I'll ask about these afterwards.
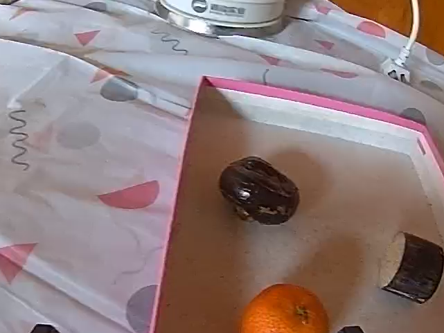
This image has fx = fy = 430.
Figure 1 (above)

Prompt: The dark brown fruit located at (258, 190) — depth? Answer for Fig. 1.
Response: 226 mm.

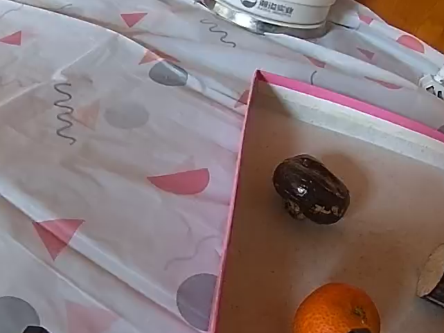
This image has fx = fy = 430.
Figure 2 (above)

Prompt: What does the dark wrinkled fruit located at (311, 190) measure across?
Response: 46 mm.

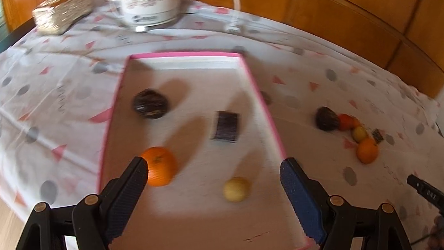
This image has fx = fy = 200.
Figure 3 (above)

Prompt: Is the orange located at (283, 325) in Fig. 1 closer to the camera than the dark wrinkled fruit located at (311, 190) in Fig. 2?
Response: Yes.

